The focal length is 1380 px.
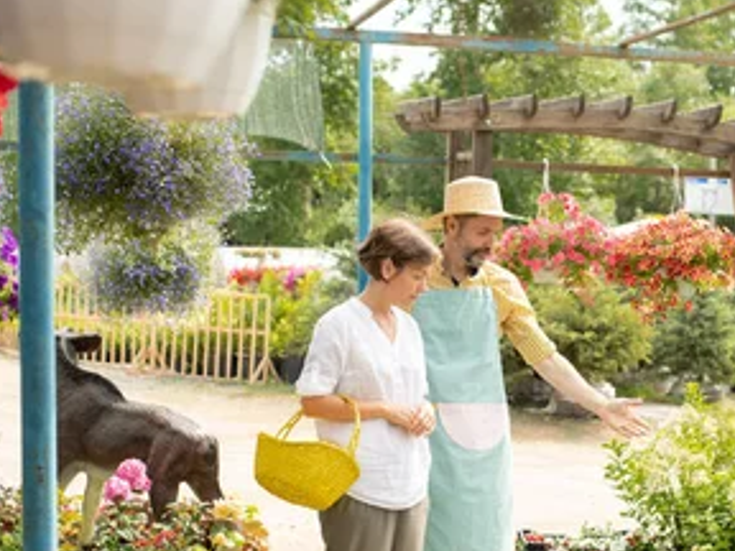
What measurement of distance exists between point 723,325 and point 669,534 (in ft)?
30.0

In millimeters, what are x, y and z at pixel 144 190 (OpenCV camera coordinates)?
(-607, -231, 3895)

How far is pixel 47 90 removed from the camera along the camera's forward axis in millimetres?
2011

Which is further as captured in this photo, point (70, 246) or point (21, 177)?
point (70, 246)

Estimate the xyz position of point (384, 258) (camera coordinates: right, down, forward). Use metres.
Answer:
(0.04, -0.04, 3.65)

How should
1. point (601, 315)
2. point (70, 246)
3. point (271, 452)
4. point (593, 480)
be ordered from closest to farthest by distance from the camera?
point (271, 452) < point (70, 246) < point (593, 480) < point (601, 315)

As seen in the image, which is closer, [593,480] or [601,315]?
[593,480]

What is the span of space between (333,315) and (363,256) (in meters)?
0.19

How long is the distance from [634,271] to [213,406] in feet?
24.4

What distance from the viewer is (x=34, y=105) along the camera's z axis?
6.58 ft

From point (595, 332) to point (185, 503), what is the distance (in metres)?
8.60

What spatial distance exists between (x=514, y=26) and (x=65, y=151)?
48.8 feet

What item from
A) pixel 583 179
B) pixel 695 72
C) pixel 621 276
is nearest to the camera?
pixel 621 276

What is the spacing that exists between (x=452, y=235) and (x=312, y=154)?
1414 mm

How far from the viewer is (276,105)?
542 cm

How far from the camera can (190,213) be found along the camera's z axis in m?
3.99

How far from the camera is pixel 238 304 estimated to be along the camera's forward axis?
48.9 ft

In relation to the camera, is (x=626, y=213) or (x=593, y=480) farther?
(x=626, y=213)

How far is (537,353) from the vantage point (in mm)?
4240

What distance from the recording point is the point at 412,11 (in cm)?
1801

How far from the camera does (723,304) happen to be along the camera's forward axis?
13870 millimetres

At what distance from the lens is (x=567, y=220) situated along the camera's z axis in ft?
19.3

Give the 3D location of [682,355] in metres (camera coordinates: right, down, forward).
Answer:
(3.24, 0.82, 14.03)
